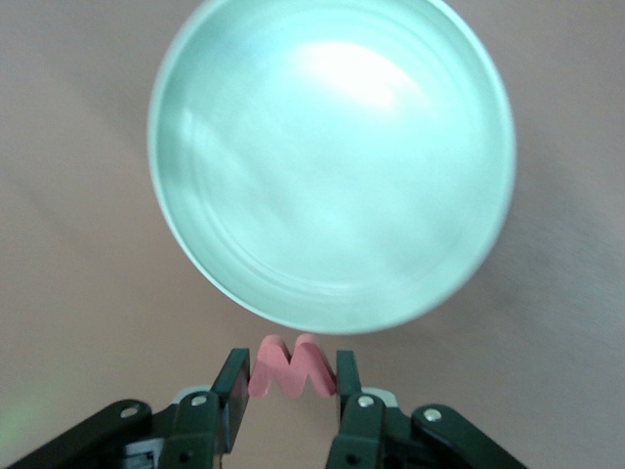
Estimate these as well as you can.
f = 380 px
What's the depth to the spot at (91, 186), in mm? Looks like 274 mm.
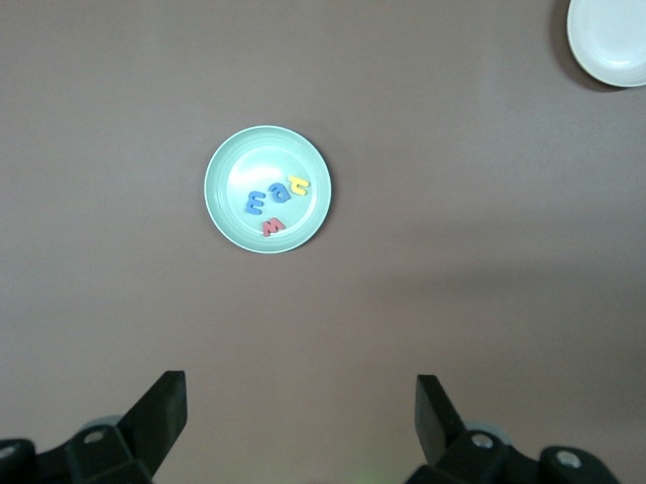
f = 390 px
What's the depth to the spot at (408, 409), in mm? Looks like 694 mm.
